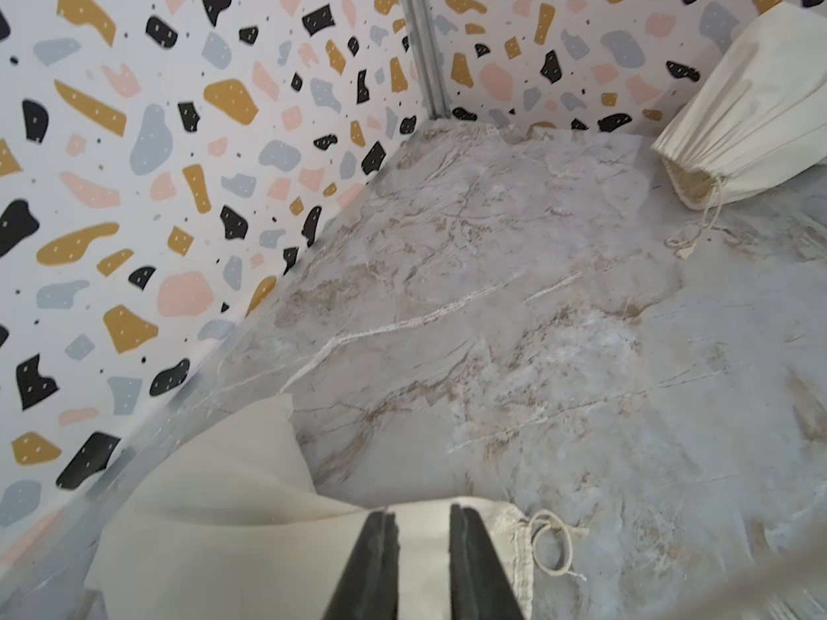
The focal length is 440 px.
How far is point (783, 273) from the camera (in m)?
0.39
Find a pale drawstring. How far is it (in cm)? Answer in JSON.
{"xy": [545, 522], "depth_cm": 31.2}
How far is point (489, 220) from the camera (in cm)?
52.5
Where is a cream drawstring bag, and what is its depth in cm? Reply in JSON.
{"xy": [799, 99], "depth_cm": 39.9}
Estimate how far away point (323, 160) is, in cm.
59.9
